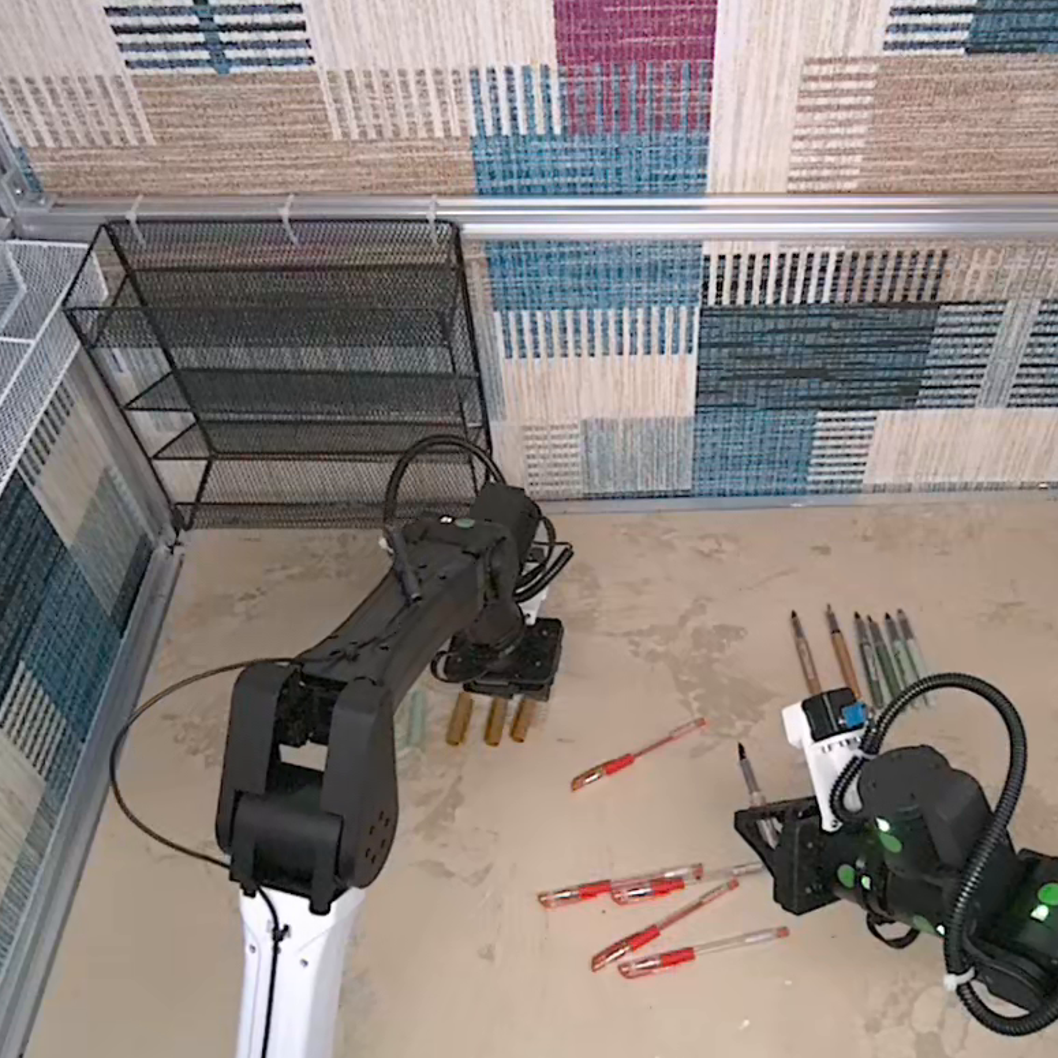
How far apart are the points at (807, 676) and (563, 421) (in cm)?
39.7
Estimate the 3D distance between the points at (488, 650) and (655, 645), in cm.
26.0
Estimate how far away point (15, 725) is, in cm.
96.5
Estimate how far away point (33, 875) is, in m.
0.991
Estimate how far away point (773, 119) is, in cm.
90.9
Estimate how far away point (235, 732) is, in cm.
60.8
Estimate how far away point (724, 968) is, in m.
0.886
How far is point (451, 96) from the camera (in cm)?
88.6
